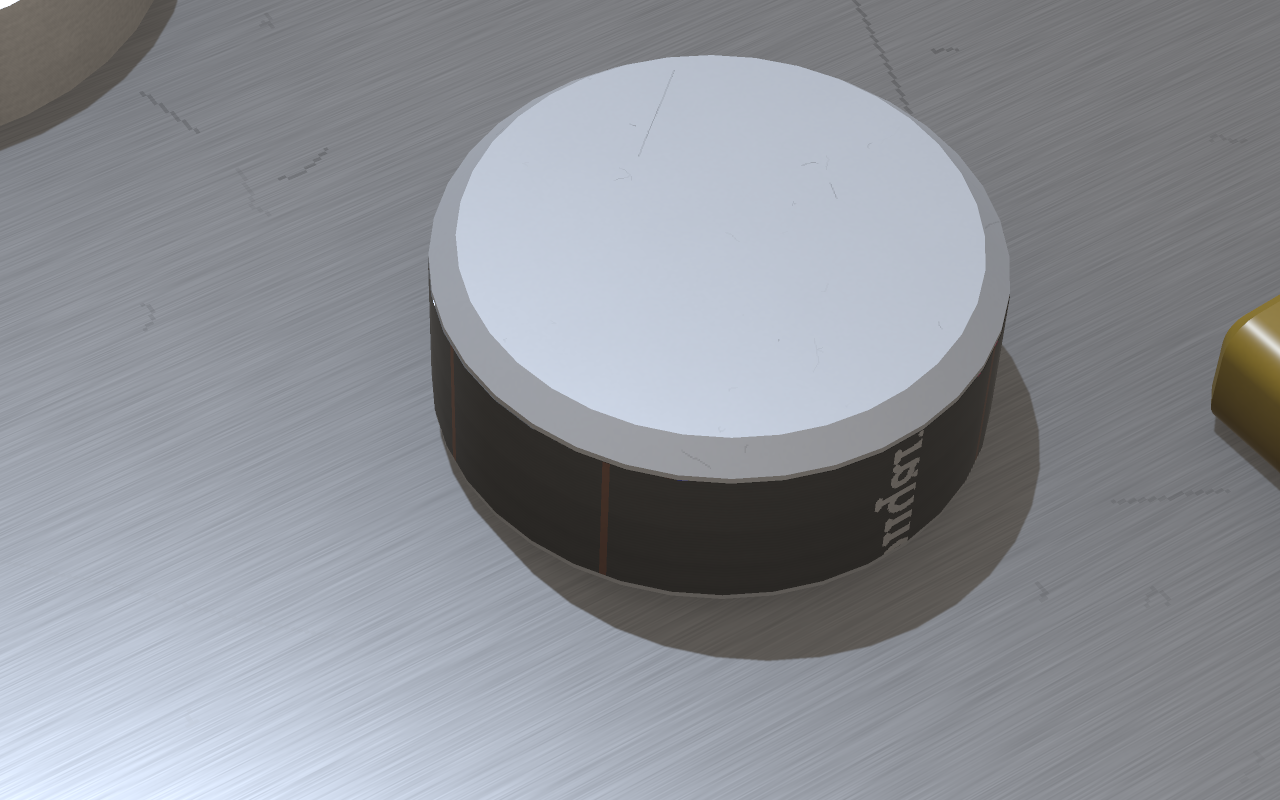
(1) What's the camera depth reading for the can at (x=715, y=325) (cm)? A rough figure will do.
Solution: 45cm.
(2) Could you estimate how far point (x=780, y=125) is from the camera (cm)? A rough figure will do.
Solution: 48cm.
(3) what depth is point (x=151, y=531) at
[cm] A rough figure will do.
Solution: 47cm.
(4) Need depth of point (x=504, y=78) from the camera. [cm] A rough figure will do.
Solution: 53cm.
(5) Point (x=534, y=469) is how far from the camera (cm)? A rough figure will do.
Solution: 45cm.
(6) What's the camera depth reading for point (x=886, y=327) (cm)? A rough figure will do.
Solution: 45cm.
